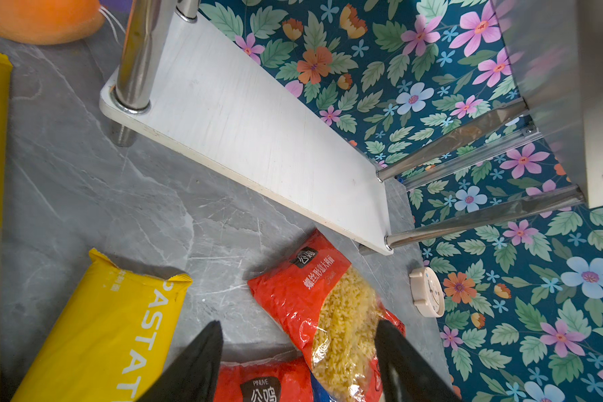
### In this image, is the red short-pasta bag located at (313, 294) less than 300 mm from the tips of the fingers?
Yes.

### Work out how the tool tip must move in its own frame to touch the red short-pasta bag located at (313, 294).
Right by 18 mm, then down by 140 mm, then forward by 151 mm.

